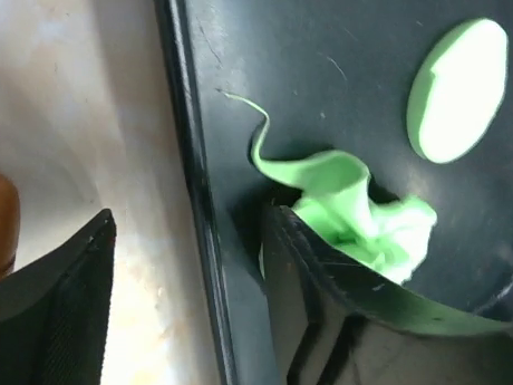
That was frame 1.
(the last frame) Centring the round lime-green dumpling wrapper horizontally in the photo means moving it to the left.
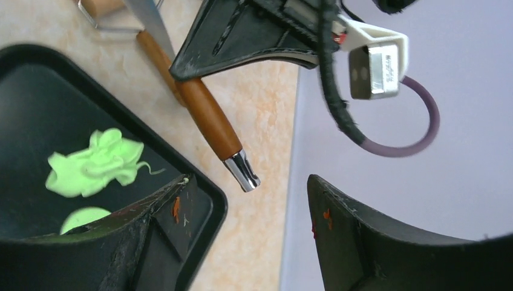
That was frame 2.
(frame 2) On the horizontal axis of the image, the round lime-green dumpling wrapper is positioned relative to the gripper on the left.
